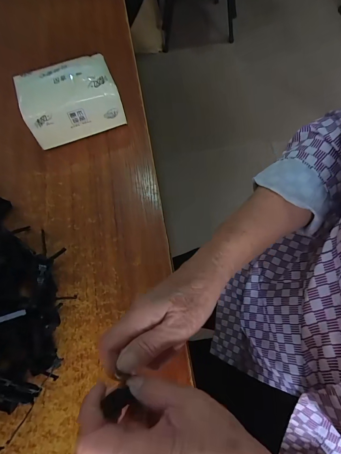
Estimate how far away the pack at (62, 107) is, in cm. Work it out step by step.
Edge pixels: (21, 115), (116, 85)
Real size ≈ 14.9 cm
Size in the image = √((116 - 21)² + (115 - 85)²) = 100 px
Focal length ≈ 270 px
Depth = focal length × real size / size in the image = 270 × 14.9 / 100 = 40.2 cm
